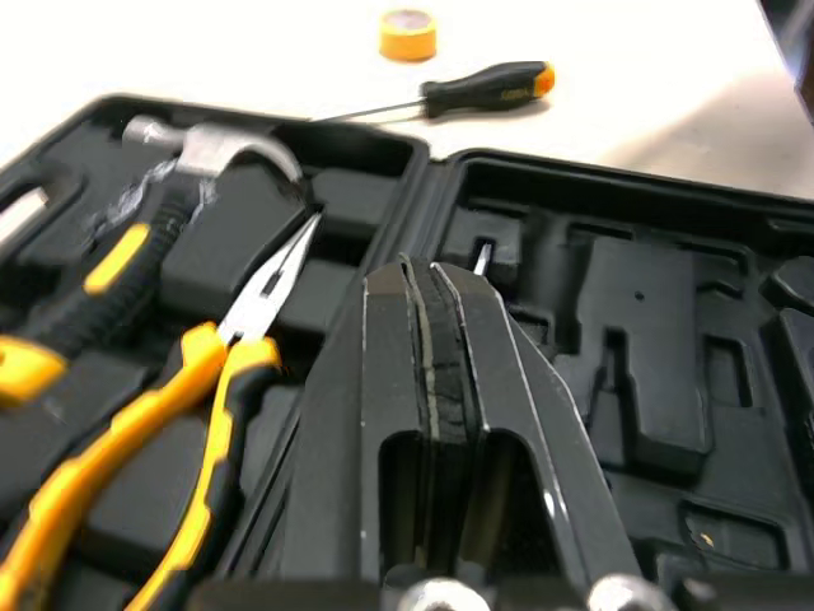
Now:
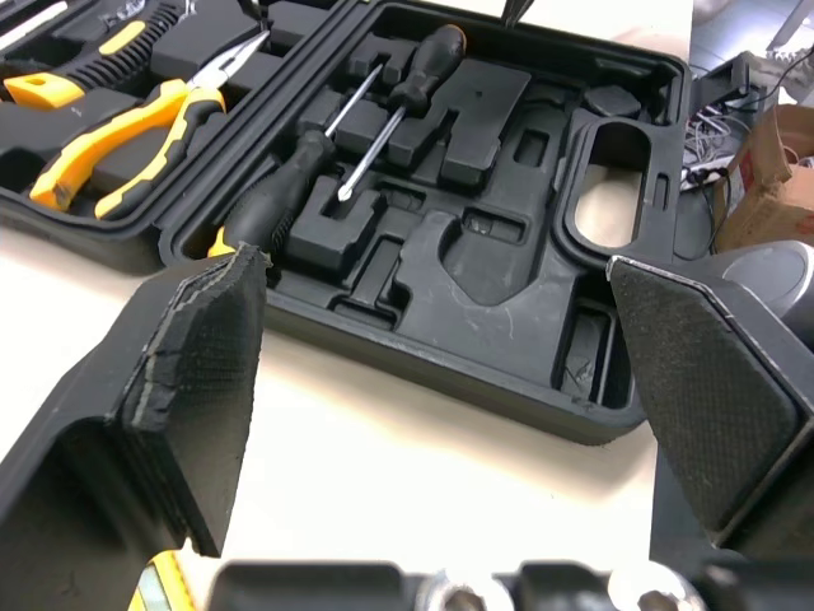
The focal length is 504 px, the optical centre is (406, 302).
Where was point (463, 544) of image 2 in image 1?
out of view
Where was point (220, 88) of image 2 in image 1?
[270, 333]
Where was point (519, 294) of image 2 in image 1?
out of view
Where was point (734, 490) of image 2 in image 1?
on the gripper
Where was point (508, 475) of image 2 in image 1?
out of view
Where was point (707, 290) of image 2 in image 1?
moved
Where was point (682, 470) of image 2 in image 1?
on the gripper
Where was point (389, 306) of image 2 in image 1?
out of view
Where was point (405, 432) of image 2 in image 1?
out of view
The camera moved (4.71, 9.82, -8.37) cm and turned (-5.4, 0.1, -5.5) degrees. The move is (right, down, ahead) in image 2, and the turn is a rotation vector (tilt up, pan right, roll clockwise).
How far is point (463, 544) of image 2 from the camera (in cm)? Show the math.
Match in image 1: out of view, so can't triangulate
Depth by eye ≈ 17.3 cm
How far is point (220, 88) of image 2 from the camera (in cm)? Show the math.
Match in image 1: (270, 333)
Lens distortion: small
Corrected for the turn = (270, 333) rotated by (5.4, -0.1, 5.5) degrees = (269, 272)
Shift in y = 272 − 88 = 184 px
Pixels from centre = 272 − 302 = -30 px
Depth = (focal length × move down − pixels from centre × move ahead) / shift = (504 × 9.82 − (-30) × (-8.37)) / 184 = (4949.28 − 251.1) / 184 = 4698.18 / 184 = 25.5 cm
